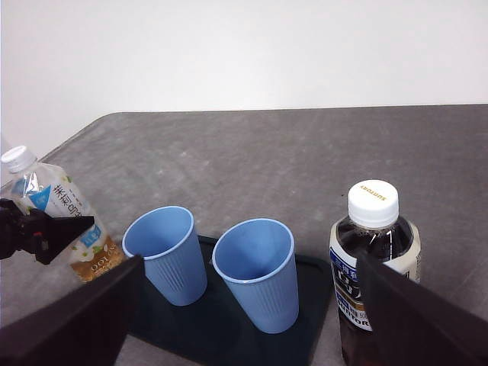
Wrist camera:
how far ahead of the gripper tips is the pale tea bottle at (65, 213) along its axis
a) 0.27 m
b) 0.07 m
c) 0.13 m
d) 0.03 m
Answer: a
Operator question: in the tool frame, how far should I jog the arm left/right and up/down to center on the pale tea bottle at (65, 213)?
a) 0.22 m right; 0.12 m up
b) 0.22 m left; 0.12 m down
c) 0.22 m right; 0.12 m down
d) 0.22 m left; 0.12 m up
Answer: b
